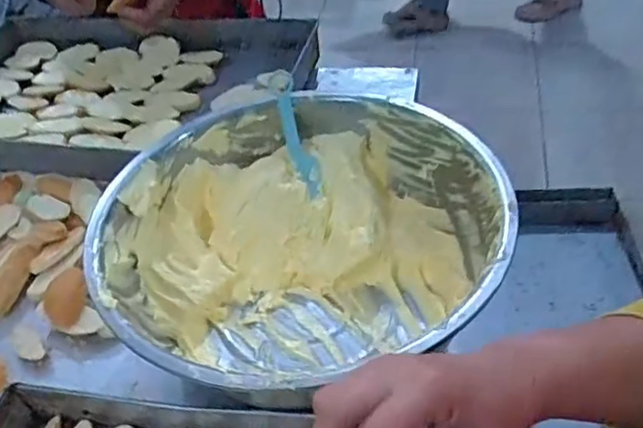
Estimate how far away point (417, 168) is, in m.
0.528
